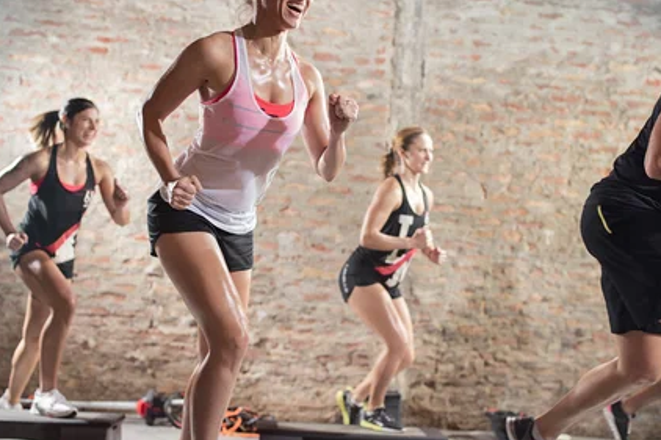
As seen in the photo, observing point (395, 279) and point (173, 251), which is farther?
point (395, 279)

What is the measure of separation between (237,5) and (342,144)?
439 cm

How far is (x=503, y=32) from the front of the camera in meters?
7.51

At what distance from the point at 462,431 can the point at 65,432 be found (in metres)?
3.35

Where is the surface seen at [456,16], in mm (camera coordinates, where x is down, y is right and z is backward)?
(-1650, 1022, -7492)

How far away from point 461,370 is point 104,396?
2.79 meters

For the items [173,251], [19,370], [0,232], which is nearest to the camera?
[173,251]

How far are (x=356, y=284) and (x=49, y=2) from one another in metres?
3.57

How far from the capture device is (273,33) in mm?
3145

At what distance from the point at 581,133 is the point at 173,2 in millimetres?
3449

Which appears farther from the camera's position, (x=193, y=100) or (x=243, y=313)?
(x=193, y=100)

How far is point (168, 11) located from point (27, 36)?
111cm

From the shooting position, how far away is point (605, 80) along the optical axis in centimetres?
751

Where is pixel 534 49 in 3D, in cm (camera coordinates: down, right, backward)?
(-139, 167, -751)

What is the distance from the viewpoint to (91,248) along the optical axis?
7273 mm

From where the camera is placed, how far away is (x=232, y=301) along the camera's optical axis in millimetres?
2966

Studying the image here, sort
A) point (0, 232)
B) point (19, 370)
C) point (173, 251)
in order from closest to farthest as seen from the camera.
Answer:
1. point (173, 251)
2. point (19, 370)
3. point (0, 232)

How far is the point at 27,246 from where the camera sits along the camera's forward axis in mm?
5503

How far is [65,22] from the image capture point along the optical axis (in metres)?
7.40

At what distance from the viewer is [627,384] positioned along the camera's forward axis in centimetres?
353

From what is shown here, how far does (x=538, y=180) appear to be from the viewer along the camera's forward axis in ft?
24.4

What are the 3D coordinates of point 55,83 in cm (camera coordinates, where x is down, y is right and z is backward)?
(-107, -215, -738)

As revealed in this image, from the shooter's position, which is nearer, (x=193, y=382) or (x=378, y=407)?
(x=193, y=382)
